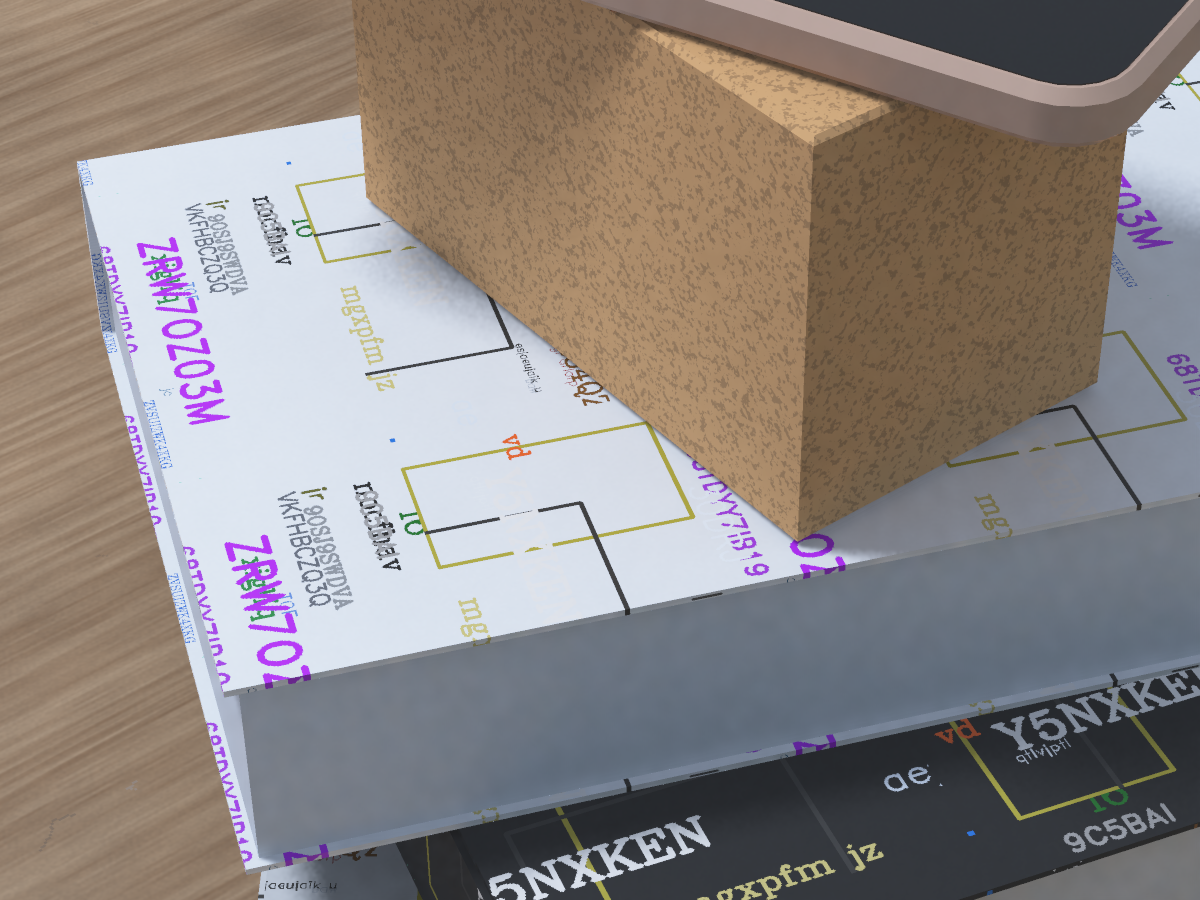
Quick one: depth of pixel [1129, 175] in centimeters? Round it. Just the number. 45
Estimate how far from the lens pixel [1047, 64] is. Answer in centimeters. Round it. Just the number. 34
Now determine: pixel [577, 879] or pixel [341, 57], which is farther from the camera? pixel [341, 57]
